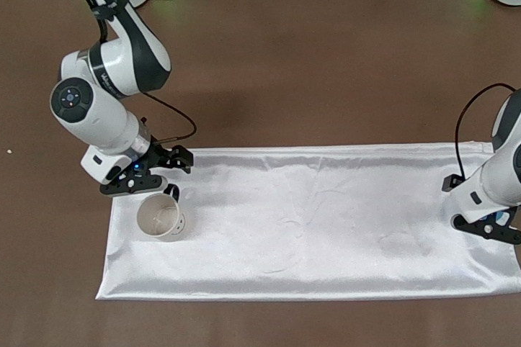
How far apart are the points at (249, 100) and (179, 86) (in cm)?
18.4
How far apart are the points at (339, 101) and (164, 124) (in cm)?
42.8
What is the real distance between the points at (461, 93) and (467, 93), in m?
0.013
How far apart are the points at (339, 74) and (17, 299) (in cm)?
88.7
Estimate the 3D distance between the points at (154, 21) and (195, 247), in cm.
61.7
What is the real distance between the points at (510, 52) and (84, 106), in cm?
99.6
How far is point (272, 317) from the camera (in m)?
1.002
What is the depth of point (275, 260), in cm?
103.9
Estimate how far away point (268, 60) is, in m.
1.216
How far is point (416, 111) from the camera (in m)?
1.153
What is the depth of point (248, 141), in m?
1.146
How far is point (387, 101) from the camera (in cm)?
116.4
